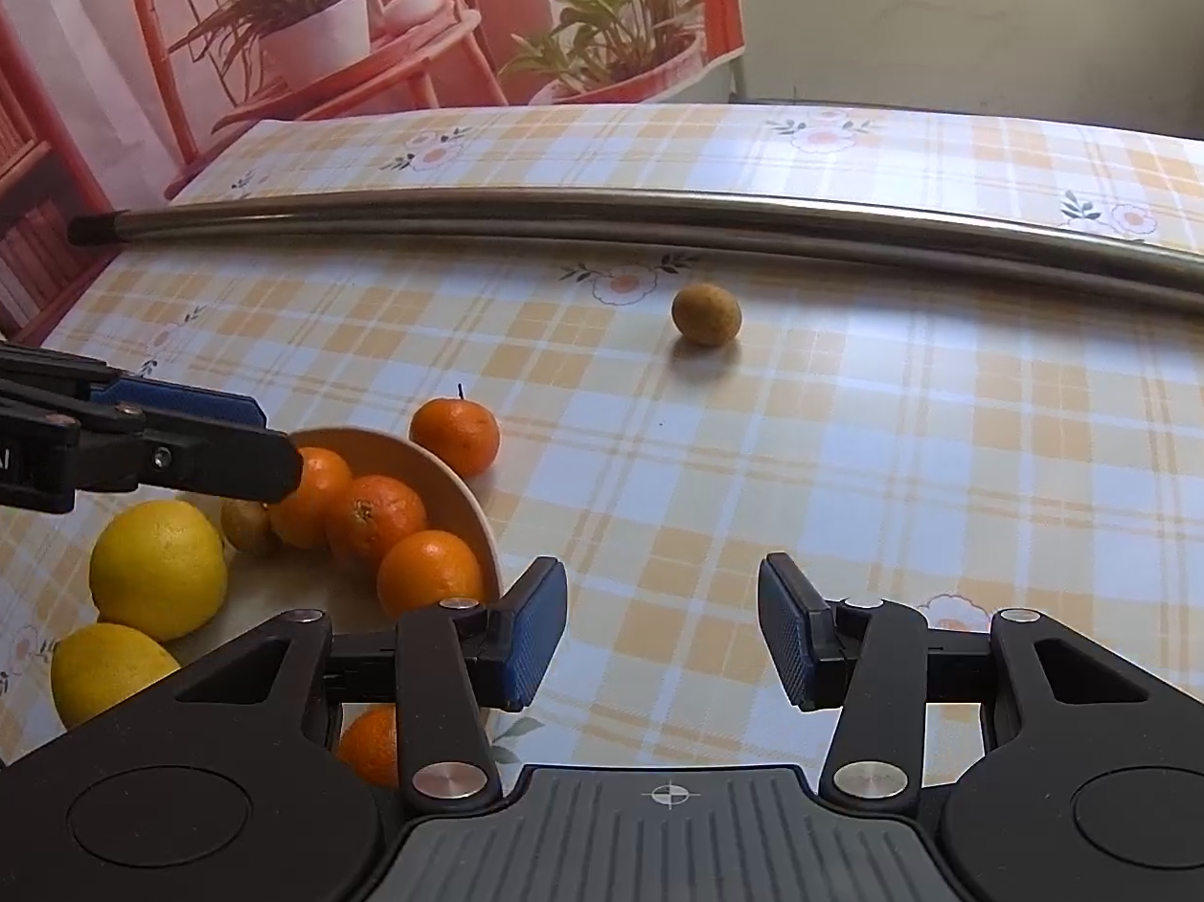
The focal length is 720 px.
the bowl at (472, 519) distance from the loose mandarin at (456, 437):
4.0 centimetres.
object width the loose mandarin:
2.6 centimetres.
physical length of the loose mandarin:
3.6 centimetres.
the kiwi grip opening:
3.0 centimetres.
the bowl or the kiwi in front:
The bowl.
